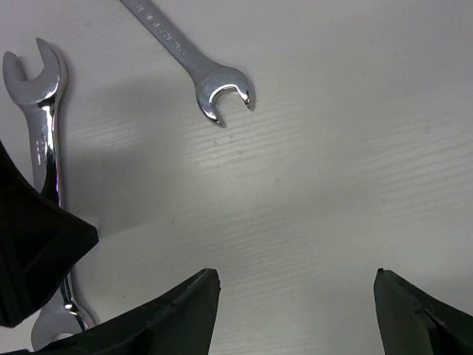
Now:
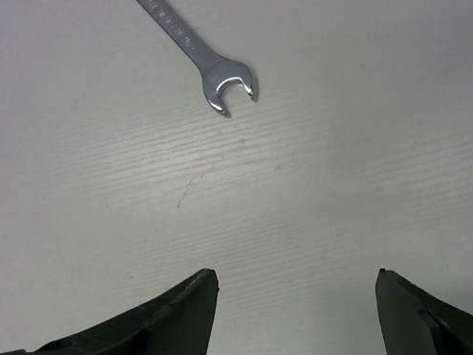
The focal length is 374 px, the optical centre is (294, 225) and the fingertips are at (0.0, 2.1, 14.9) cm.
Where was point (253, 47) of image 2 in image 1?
[248, 52]
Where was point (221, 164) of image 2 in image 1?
[217, 176]
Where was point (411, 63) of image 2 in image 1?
[414, 68]
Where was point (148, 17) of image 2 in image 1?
[134, 20]
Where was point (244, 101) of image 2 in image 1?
[240, 110]
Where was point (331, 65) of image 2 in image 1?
[331, 71]
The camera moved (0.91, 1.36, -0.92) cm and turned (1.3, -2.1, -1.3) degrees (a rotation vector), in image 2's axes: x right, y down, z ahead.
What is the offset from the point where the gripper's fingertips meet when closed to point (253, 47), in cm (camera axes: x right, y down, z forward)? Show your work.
Same point in image 1: (248, 52)
Lens distortion: small
Corrected for the turn = (248, 52) rotated by (-1.3, 2.1, 1.3) degrees = (266, 62)
Shift in y = 62 − 47 = 15 px
Pixels from centre = 62 − 225 = -163 px
Depth = (focal length × move down − pixels from centre × move ahead) / shift = (374 × 1.36 − (-163) × (-0.92)) / 15 = (508.64 − 149.96) / 15 = 358.68 / 15 = 23.9 cm
Right of the camera = (x − centre x) × depth / focal length = (253 − 294) × 23.9 / 374 = -2.6 cm
Down from the camera = (y − centre y) × depth / focal length = (47 − 225) × 23.9 / 374 = -11.4 cm
From the fingertips = (right, down, depth) − fingertips = (-2.6, -11.4, 23.9) − (0.0, 2.1, 14.9) = (-2.6, -13.5, 9.0) cm
Between the fingers? no
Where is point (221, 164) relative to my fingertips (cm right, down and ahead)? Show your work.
Same point in image 1: (217, 176)
Lens distortion: small
Corrected for the turn = (217, 176) rotated by (-1.3, 2.1, 1.3) degrees = (232, 183)
Shift in y = 183 − 164 = 19 px
Pixels from centre = 183 − 225 = -42 px
Depth = (focal length × move down − pixels from centre × move ahead) / shift = (374 × 1.36 − (-42) × (-0.92)) / 19 = (508.64 − 38.64) / 19 = 470 / 19 = 24.7 cm
Right of the camera = (x − centre x) × depth / focal length = (221 − 294) × 24.7 / 374 = -4.8 cm
Down from the camera = (y − centre y) × depth / focal length = (164 − 225) × 24.7 / 374 = -4.0 cm
From the fingertips = (right, down, depth) − fingertips = (-4.8, -4.0, 24.7) − (0.0, 2.1, 14.9) = (-4.8, -6.1, 9.8) cm
Between the fingers? no
